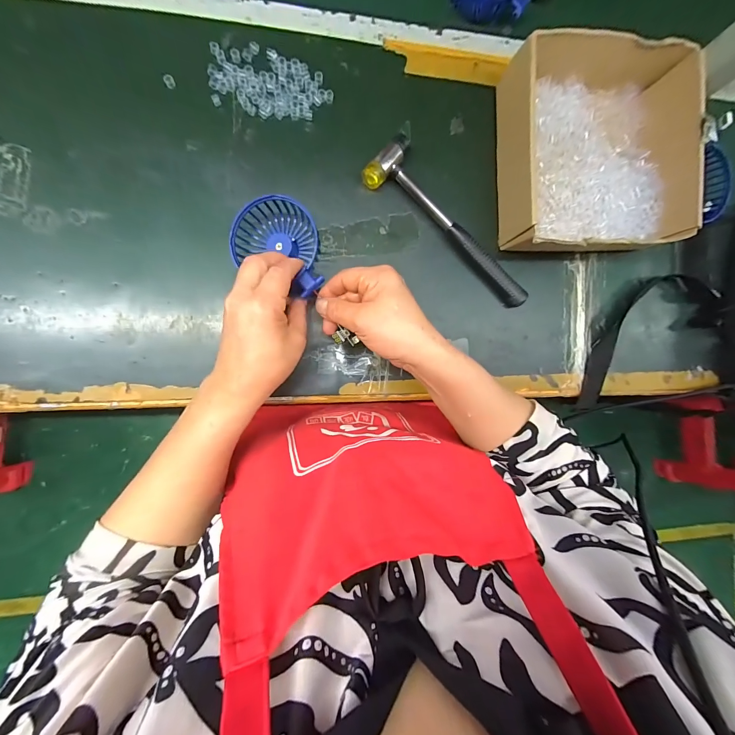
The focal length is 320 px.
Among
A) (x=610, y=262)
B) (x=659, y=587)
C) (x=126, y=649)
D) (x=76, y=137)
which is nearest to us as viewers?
(x=126, y=649)

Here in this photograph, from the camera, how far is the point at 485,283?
0.380 metres

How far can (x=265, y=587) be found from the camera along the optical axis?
0.633 ft

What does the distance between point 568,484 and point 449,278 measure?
24.8 centimetres

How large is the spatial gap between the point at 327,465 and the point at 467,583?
0.132 meters

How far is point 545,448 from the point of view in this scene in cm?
29.3

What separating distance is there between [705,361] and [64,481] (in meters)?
1.518

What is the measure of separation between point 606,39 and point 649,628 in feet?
1.698

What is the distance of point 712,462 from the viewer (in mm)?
1033

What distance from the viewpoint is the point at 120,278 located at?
1.075 ft

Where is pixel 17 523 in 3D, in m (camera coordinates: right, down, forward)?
(-0.988, 0.441, 0.894)

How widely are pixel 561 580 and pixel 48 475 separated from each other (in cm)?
129.2

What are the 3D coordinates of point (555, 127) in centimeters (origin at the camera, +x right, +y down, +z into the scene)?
(21.7, -27.7, 36.6)

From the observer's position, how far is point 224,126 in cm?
33.3

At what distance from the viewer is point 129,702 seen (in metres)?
0.159

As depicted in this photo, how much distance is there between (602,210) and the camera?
37.5 cm

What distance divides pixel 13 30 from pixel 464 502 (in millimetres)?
597

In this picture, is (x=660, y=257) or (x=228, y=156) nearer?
(x=228, y=156)

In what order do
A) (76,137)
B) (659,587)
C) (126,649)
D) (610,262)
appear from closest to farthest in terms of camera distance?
(126,649) → (659,587) → (76,137) → (610,262)

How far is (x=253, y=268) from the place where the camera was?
0.921 ft

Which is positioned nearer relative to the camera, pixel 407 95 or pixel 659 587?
pixel 659 587

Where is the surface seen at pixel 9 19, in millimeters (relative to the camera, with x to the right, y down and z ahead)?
(-339, -330, 300)
